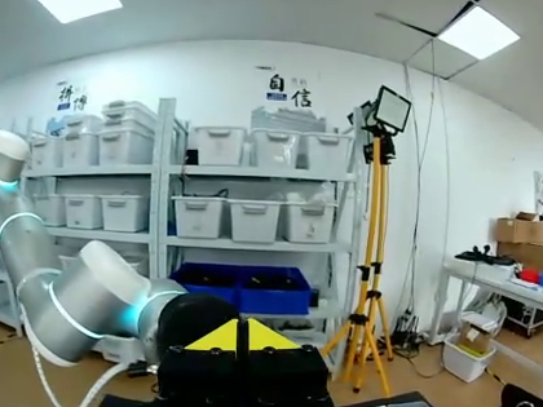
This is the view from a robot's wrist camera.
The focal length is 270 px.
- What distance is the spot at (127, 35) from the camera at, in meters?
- 1.821 meters
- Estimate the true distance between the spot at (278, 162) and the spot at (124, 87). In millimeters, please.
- 1575 millimeters
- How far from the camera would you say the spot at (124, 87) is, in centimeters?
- 198.9 centimeters
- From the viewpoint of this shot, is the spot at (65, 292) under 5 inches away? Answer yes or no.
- No
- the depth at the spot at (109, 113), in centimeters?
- 146.4 centimeters
